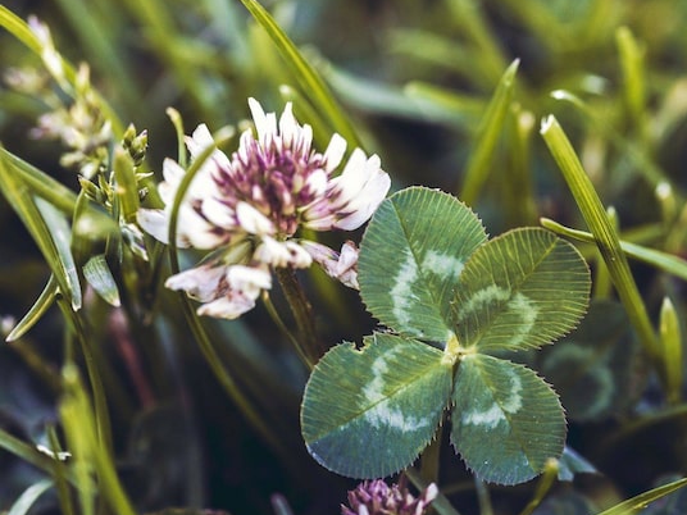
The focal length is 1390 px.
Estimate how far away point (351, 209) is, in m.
0.128
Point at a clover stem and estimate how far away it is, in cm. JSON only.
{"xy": [300, 313], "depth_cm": 13.3}
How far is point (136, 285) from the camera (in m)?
0.143
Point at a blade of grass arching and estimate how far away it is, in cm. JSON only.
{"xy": [653, 495], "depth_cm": 12.8}
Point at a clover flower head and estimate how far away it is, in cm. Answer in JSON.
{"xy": [263, 209], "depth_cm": 12.3}
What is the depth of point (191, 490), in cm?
15.2
